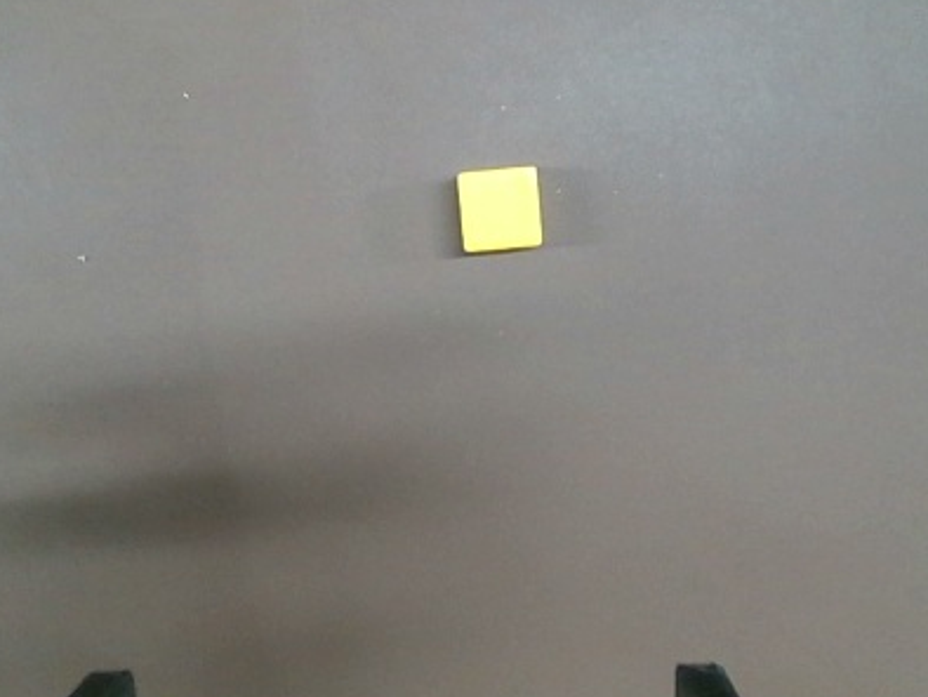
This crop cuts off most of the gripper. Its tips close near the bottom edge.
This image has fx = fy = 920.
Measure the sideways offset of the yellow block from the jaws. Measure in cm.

My estimate is 3.6 cm right.

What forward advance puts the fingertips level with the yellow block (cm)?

43.1 cm or so.

